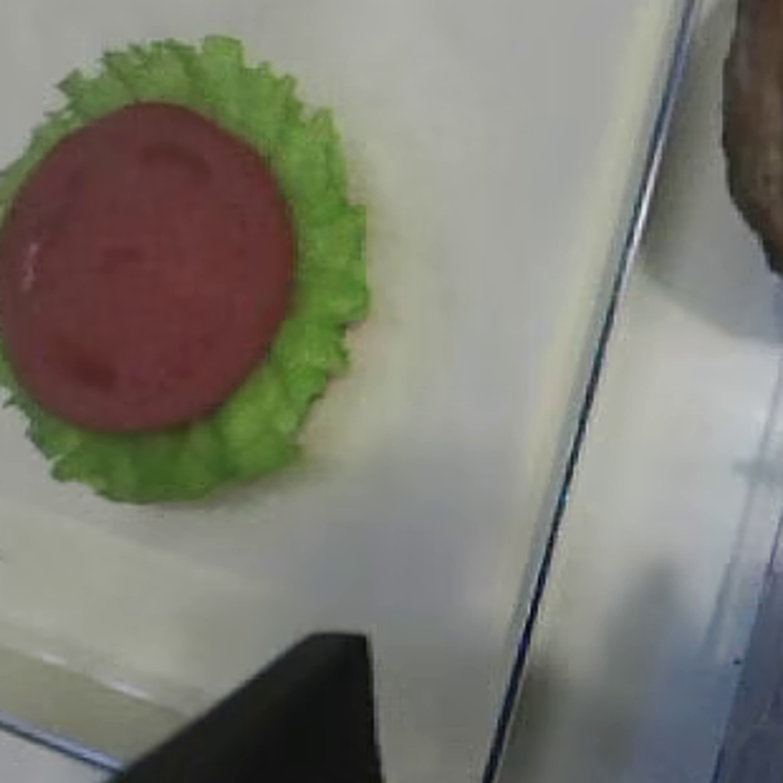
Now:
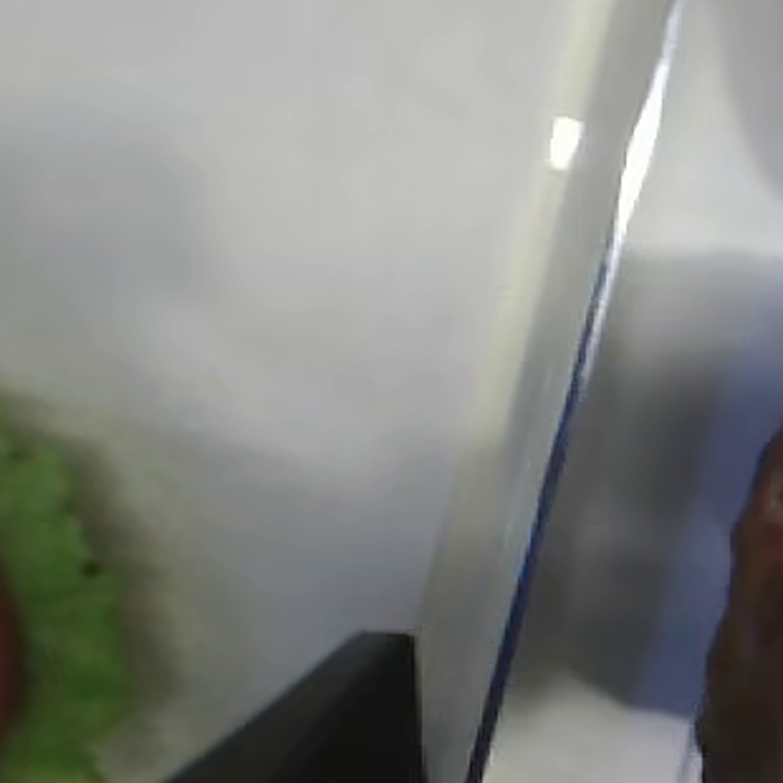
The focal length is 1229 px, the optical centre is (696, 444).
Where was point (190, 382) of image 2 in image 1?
[421, 98]
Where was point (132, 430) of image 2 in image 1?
[381, 137]
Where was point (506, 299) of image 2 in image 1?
[645, 15]
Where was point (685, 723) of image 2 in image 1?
[781, 345]
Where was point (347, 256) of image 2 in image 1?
out of view
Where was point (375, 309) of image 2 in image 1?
[550, 33]
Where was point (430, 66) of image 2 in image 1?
out of view
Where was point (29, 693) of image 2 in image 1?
[298, 291]
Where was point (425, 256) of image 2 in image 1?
out of view
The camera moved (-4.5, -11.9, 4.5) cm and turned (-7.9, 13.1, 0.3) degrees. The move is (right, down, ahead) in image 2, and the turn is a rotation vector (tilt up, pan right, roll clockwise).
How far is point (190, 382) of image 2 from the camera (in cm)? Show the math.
Same point in image 1: (421, 98)
Lens distortion: small
Without the rotation = (421, 98) rotated by (7.9, -13.1, -0.3) degrees = (77, -131)
Parallax in y = -131 - 382 = -513 px
Pixels from centre = -131 - 444 = -575 px
Depth = (focal length * move down - pixels from centre * move ahead) / parallax = (1229 * (-11.9) - (-575) * 4.5) / (-513) = (-14625.1 - (-2587.5)) / (-513) = -12037.6 / (-513) = 23.5 cm
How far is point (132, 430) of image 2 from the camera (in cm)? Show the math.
Same point in image 1: (381, 137)
Lens distortion: small
Without the rotation = (381, 137) rotated by (7.9, -13.1, -0.3) degrees = (29, -88)
Parallax in y = -88 - 430 = -518 px
Pixels from centre = -88 - 444 = -532 px
Depth = (focal length * move down - pixels from centre * move ahead) / parallax = (1229 * (-11.9) - (-532) * 4.5) / (-518) = (-14625.1 - (-2394)) / (-518) = -12231.1 / (-518) = 23.6 cm
